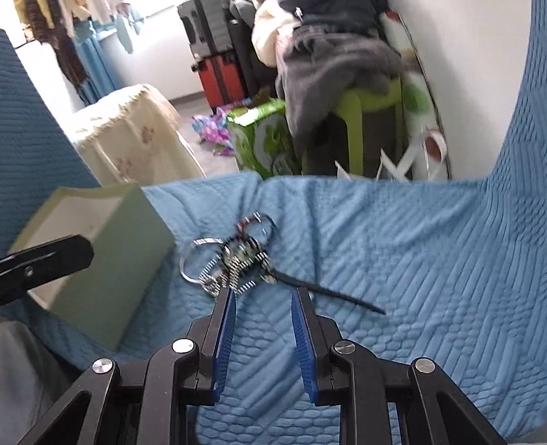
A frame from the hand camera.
How far away does the spot at 455,66 sit from the point where this was shot (centimeters)? -> approx. 44.1 centimeters
What's the as-the-crow-flies distance from the spot at 50,89 to the spot at 455,66 (centimeters)? -> approx. 257.1 centimeters
Along the viewing direction, how far away is the spot at 120,34 (centimeters)? -> approx. 116.6 centimeters
which one is more distant the spot at 50,89 or the spot at 105,153 -> the spot at 50,89
Depth to the spot at 205,85, please. Answer in centimeters. -> approx. 145.8 centimeters
Please tell me the depth of the spot at 350,261 as seen from the camera. Answer in centimeters. -> approx. 28.7 centimeters
